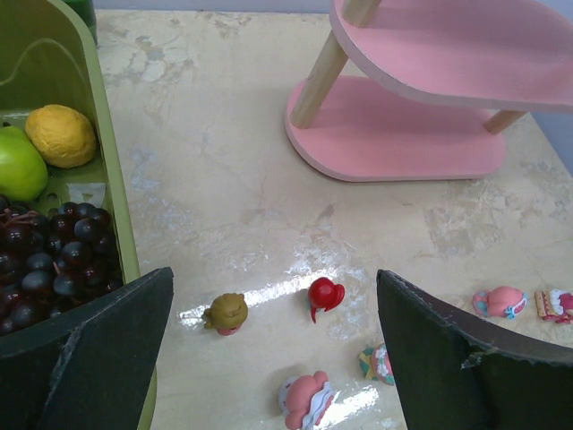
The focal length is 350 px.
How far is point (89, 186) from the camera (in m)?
0.362
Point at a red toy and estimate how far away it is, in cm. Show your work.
Location: (325, 293)
Opposite edges: (310, 305), (337, 284)
Span in pixels = √((337 - 310)² + (305 - 284)²) = 34 px
Real span ≈ 3.8 cm
Depth = focal length × real span / span in pixels = 350 × 3.8 / 34 = 39.1 cm
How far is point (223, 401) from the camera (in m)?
0.346
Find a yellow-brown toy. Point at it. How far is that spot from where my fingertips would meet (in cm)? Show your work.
Where the fingertips would meet: at (272, 275), depth ≈ 14.8 cm
Yellow-brown toy: at (227, 313), depth ≈ 33.1 cm
Forward = object depth - fingertip depth = 33.1 - 14.8 = 18.3 cm
Right of the fingertips ≈ -5.3 cm
Down from the fingertips ≈ 6.6 cm
Straight-line distance = √(forward² + right² + down²) = √(18.3² + (-5.3)² + 6.6²) = 20.2 cm
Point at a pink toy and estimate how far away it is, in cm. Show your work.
Location: (504, 302)
Opposite edges: (498, 316), (501, 287)
Span in pixels = √((501 - 498)² + (316 - 287)²) = 29 px
Real span ≈ 3.8 cm
Depth = focal length × real span / span in pixels = 350 × 3.8 / 29 = 45.9 cm
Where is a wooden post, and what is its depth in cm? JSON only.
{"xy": [504, 118], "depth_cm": 57.1}
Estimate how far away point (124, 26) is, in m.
0.488
